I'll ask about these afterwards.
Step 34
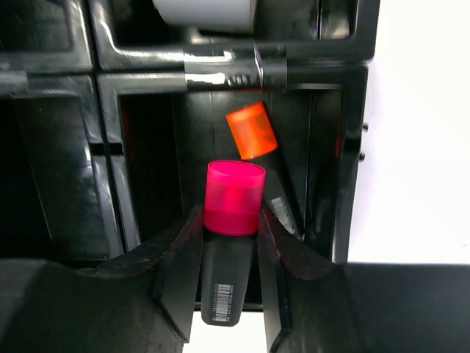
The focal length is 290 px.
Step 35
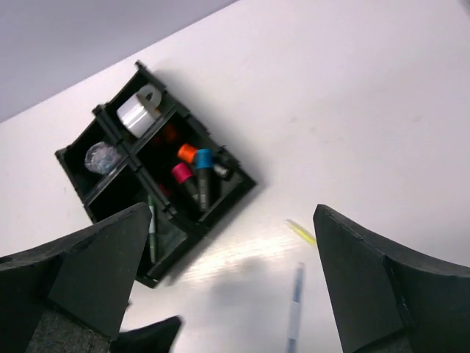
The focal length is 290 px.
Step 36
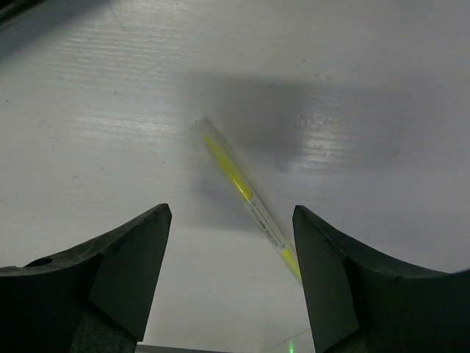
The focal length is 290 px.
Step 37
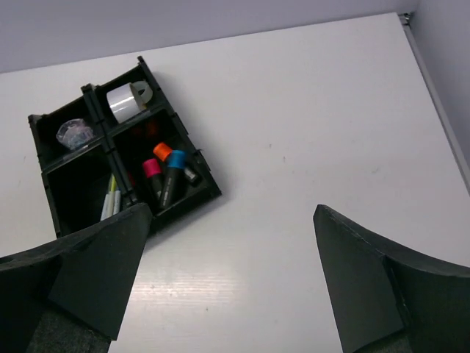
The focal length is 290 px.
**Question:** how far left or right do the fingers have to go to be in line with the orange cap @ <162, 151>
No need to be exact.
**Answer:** left by 138 mm

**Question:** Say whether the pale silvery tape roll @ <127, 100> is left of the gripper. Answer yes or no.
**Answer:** yes

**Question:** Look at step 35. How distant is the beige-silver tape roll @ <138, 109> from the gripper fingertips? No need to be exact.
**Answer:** 397 mm

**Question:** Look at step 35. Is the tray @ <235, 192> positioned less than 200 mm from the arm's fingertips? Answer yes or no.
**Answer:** no

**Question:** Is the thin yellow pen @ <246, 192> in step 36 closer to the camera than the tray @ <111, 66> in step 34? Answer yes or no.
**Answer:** no

